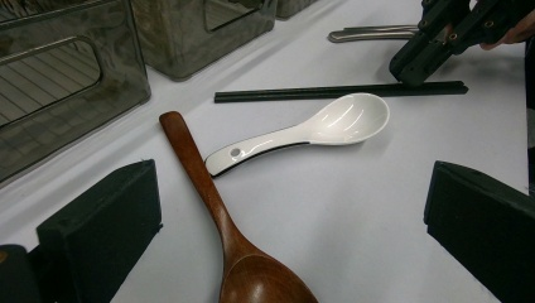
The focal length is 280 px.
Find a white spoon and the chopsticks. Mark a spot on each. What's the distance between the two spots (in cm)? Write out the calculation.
White spoon: at (316, 129), depth ≈ 19.2 cm
Chopsticks: at (303, 94), depth ≈ 23.4 cm
Gap in the image plane ≈ 3.4 cm
Depth gap = 23.4 − 19.2 = 4.2 cm
Total distance = √(gap in the image plane² + depth gap²) = √(3.4² + 4.2²) = 5.4 cm
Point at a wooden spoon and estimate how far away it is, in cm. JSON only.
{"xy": [208, 196], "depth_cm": 14.9}
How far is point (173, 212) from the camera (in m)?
0.152
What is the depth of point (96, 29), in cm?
15.2
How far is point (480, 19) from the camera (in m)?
0.201
